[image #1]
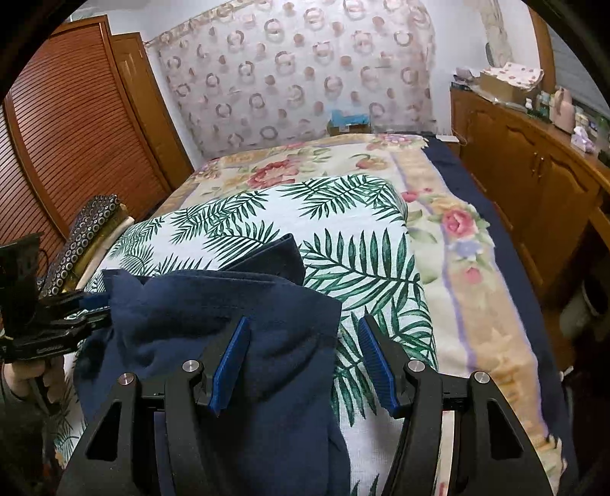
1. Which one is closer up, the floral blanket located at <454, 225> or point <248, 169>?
The floral blanket located at <454, 225>.
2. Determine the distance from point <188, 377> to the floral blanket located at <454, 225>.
Approximately 72.9 centimeters.
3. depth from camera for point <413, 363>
Approximately 7.7 centimeters.
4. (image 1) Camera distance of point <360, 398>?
Approximately 13.4 centimeters.
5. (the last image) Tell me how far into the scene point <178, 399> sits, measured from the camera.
Approximately 5.9 centimeters.
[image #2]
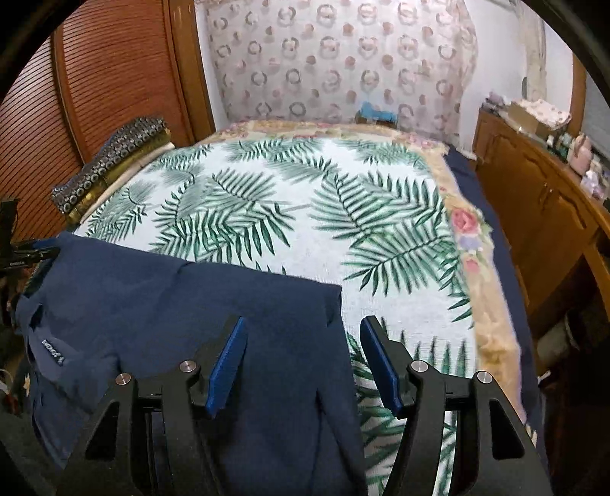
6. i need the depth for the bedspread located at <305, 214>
Approximately 28.6 centimeters.
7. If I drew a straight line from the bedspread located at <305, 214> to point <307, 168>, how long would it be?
Approximately 11.7 centimeters.
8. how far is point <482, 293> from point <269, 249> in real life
Approximately 51.6 centimeters.
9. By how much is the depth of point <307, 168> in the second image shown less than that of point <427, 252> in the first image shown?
19.7 centimeters.
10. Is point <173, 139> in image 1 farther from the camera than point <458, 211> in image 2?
Yes.
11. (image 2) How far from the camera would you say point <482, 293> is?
Approximately 46.4 centimeters.
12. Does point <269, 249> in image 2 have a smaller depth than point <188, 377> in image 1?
No.
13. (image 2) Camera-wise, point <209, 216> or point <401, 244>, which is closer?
Point <401, 244>.
